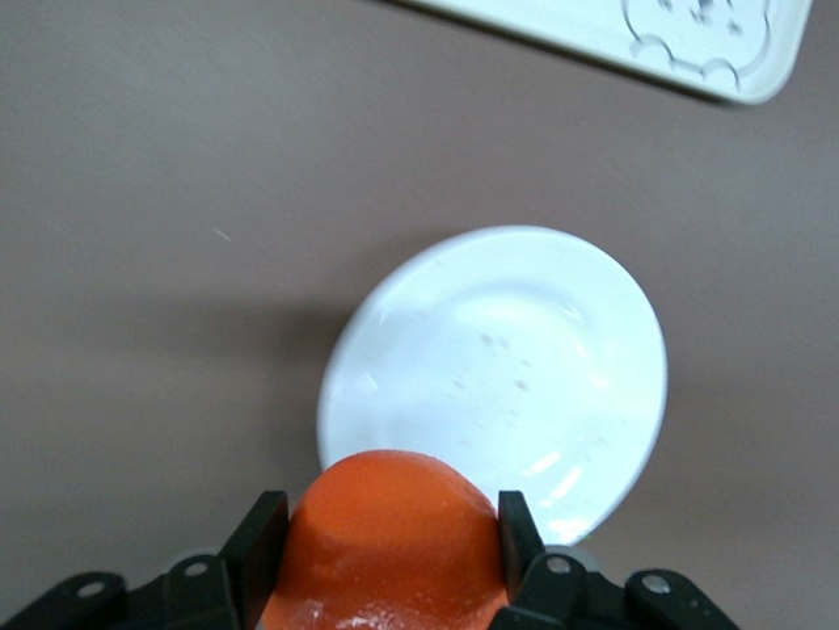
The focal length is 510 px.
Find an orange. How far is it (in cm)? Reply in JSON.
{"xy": [395, 544], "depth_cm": 12.6}
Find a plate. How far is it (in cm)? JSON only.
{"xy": [505, 357], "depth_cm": 33.2}
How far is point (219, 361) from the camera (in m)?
0.282
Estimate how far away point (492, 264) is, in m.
0.293
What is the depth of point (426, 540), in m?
0.129
